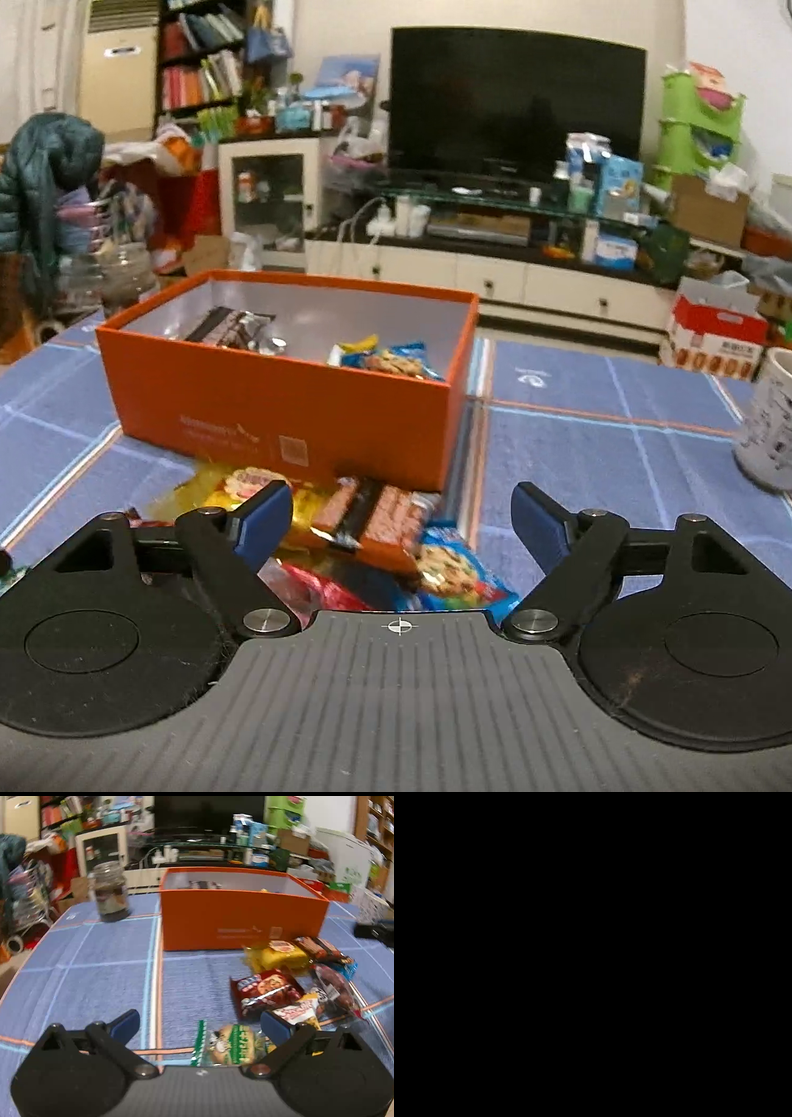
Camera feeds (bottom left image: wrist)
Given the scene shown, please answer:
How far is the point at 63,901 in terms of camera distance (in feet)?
3.775

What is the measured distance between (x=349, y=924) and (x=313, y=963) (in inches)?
13.85

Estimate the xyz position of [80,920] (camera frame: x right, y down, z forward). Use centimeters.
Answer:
(-29.2, -9.4, 42.8)

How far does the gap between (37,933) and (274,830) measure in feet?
7.211

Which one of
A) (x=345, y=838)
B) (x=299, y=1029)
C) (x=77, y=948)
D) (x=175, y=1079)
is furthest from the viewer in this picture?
(x=345, y=838)

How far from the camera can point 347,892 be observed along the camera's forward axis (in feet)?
4.487

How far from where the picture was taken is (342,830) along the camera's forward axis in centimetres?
154.8

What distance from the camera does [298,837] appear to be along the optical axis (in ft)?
4.453

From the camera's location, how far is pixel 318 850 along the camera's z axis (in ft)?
4.578

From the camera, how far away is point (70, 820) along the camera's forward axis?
1.264 meters

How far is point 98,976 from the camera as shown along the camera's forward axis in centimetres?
27.0

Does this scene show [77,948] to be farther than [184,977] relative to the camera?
Yes

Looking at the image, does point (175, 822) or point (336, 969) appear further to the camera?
point (175, 822)

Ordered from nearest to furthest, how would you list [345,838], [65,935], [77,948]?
[77,948] < [65,935] < [345,838]

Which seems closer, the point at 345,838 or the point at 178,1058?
the point at 178,1058

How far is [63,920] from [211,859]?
131.0 centimetres

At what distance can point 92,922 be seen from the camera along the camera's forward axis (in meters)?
0.411

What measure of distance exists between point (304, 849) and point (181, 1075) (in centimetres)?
197.0

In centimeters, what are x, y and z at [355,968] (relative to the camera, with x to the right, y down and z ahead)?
(27.7, 1.8, 26.3)

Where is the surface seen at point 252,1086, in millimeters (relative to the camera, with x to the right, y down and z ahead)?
(17, 39, 49)

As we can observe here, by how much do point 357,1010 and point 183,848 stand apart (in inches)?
65.16

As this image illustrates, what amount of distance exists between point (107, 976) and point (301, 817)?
215.6 centimetres

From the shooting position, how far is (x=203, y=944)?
0.312 m
